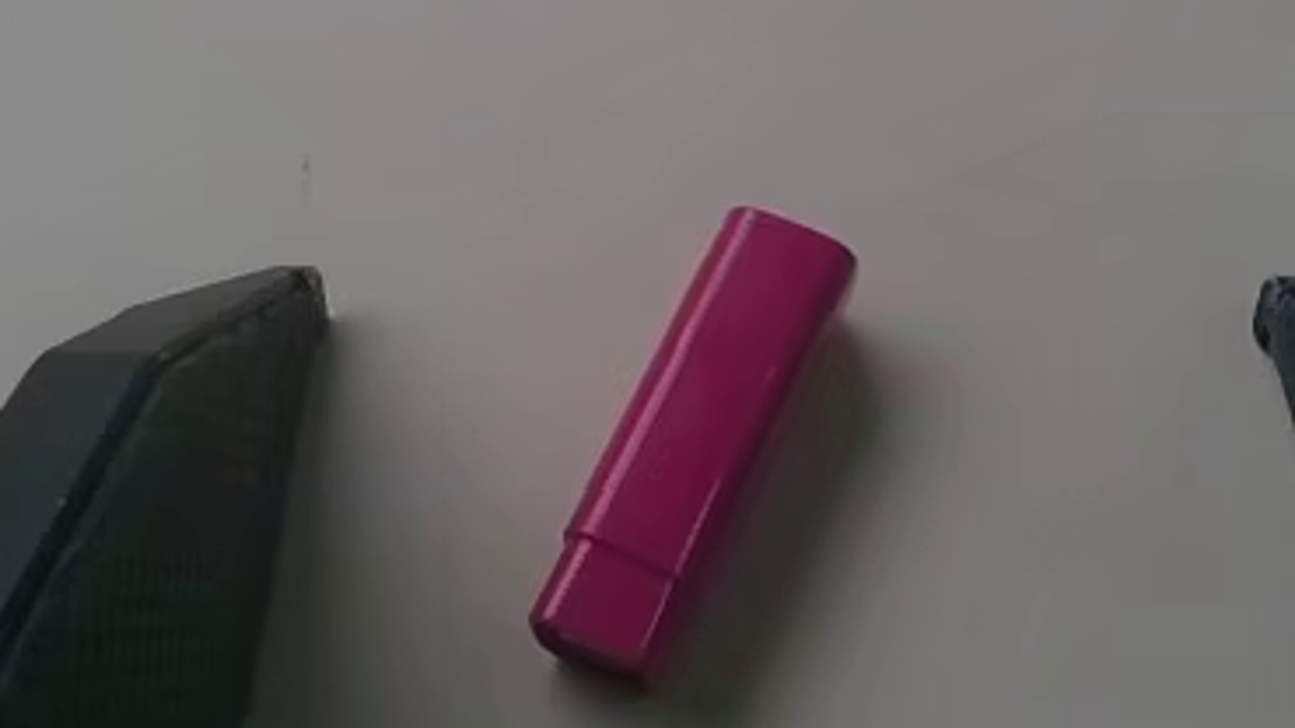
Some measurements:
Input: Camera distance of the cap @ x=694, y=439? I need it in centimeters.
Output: Somewhere near 8.7 cm.
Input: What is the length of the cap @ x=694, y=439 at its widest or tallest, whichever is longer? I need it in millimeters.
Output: Roughly 32 mm.
